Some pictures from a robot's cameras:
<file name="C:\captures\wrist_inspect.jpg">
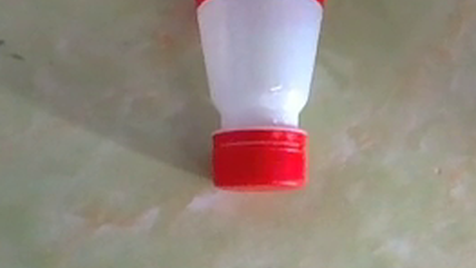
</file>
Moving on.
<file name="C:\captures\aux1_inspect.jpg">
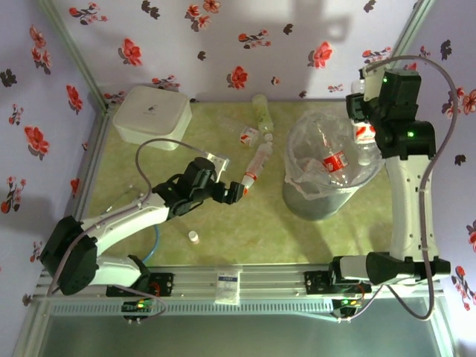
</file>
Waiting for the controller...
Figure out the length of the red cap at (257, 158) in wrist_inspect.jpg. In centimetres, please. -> 3.0 centimeters
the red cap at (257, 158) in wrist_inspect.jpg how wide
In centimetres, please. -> 1.9 centimeters
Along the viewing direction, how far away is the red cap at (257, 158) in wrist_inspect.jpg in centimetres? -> 22.0 centimeters
